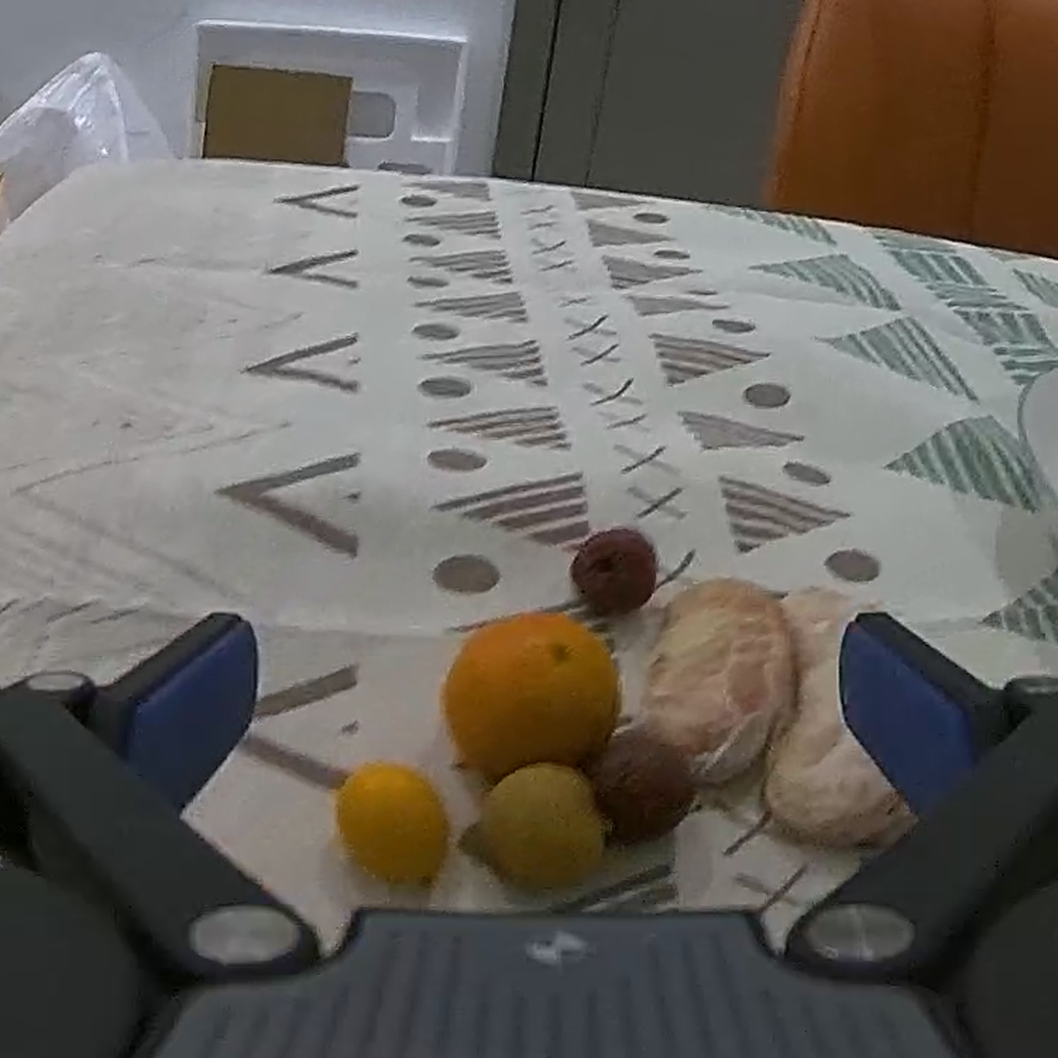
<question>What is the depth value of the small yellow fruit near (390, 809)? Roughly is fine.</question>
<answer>0.21 metres</answer>
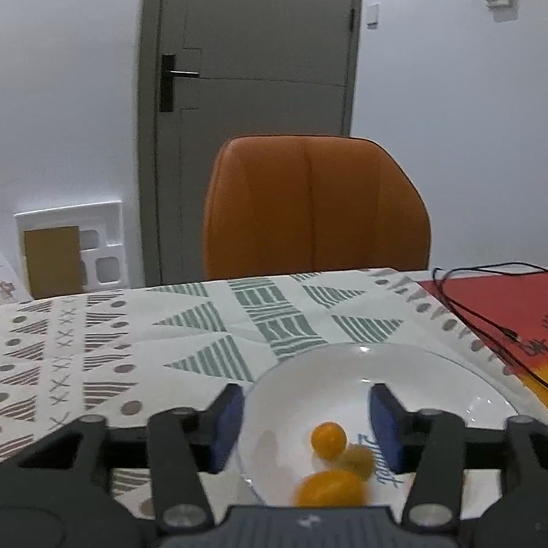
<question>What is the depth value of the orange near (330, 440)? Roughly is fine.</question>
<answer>0.26 metres</answer>
